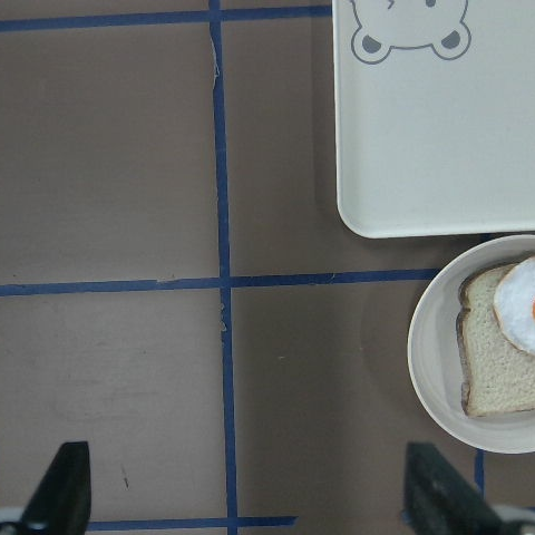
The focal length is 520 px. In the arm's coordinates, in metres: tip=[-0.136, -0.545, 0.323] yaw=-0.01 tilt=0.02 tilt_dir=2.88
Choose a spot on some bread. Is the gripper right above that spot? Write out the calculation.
Bread: pixel (506, 379)
Where the gripper would land: (224, 295)
Error right in the picture ≈ 0.256 m
Error up in the picture ≈ -0.075 m
Picture right, in the arm's axes = (cos(yaw), sin(yaw)) = (cos(-0.01), sin(-0.01)) = (1.000, -0.010)
Picture up, in the arm's axes = (-sin(yaw), cos(yaw)) = (0.010, 1.000)
Move = error right · picture right + error up · picture up = 0.256 · (1.000, -0.010) + (-0.075) · (0.010, 1.000) = (0.255, -0.078) m
Target = tip + move = (-0.136, -0.545) + (0.255, -0.078) = (0.119, -0.623) m
Distance to move = √(0.255² + (-0.078)²) = 0.267 m
Lined up (within 0.02 m)? 0.267 ≥ 0.02, so no
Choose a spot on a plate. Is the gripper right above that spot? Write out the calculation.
Plate: pixel (526, 431)
Where the gripper would land: (224, 295)
Error right in the picture ≈ 0.280 m
Error up in the picture ≈ -0.127 m
Picture right, in the arm's axes = (cos(yaw), sin(yaw)) = (cos(-0.01), sin(-0.01)) = (1.000, -0.010)
Picture up, in the arm's axes = (-sin(yaw), cos(yaw)) = (0.010, 1.000)
Move = error right · picture right + error up · picture up = 0.280 · (1.000, -0.010) + (-0.127) · (0.010, 1.000) = (0.279, -0.130) m
Target = tip + move = (-0.136, -0.545) + (0.279, -0.130) = (0.143, -0.675) m
Distance to move = √(0.279² + (-0.130)²) = 0.308 m
Lined up (within 0.02 m)? 0.308 ≥ 0.02, so no
